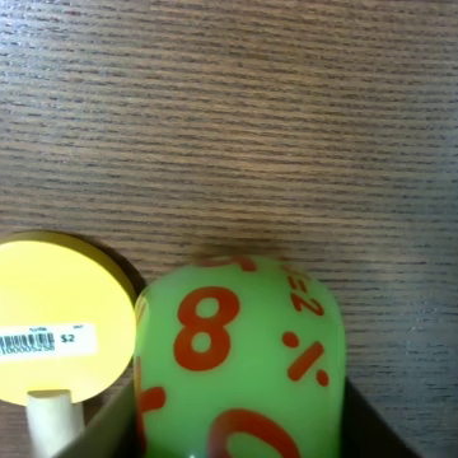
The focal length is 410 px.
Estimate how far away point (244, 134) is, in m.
0.11
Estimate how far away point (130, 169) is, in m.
0.11
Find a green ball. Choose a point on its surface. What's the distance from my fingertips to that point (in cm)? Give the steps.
Where the fingertips would meet: at (239, 376), depth ≈ 9.5 cm
Green ball: at (238, 368), depth ≈ 6.6 cm
Forward = object depth − fingertip depth = 6.6 − 9.5 = -2.9 cm
Right of the fingertips ≈ 0.0 cm
Down from the fingertips ≈ -1.2 cm
Straight-line distance = √(forward² + right² + down²) = √((-2.9)² + 0.0² + (-1.2)²) = 3.1 cm
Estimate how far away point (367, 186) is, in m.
0.11
